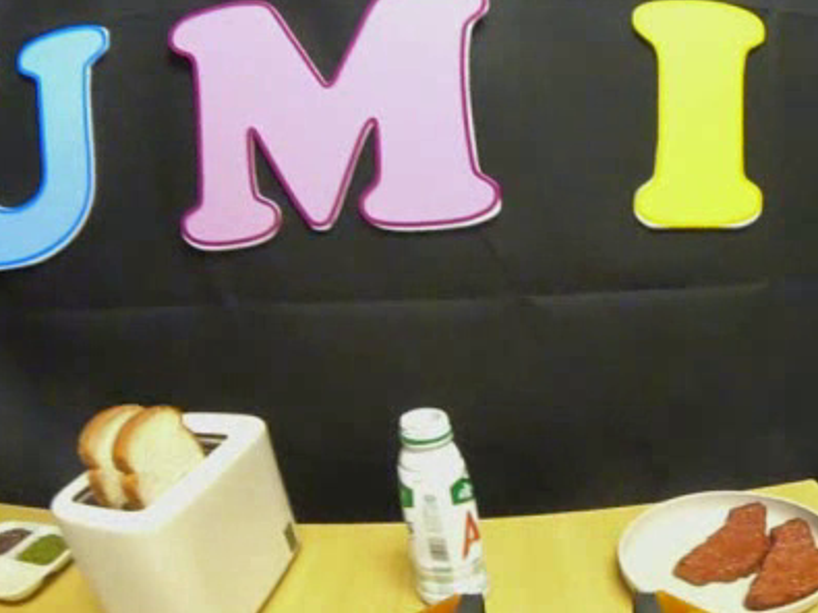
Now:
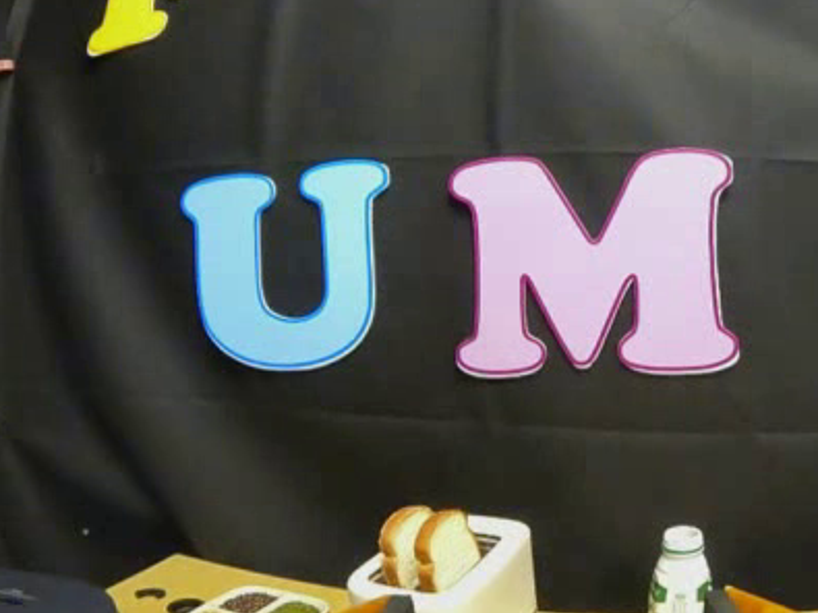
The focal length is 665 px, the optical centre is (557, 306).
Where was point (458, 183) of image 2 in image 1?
[179, 35]
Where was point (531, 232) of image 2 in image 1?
[257, 81]
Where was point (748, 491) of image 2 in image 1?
[526, 366]
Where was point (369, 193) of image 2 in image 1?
[87, 60]
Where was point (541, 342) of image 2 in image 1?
[274, 204]
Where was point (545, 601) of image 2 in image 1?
[304, 511]
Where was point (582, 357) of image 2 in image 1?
[321, 217]
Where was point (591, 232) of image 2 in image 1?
[324, 75]
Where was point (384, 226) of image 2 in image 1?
[103, 94]
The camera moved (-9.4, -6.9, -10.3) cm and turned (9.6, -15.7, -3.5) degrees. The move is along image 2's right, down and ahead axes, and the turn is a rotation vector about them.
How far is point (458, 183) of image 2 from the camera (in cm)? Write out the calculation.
Match in image 1: (179, 35)
Lens distortion: too large to triangulate
Depth ≈ 86.2 cm
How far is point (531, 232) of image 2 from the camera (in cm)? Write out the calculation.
Match in image 1: (257, 81)
Lens distortion: too large to triangulate
Depth ≈ 85.7 cm
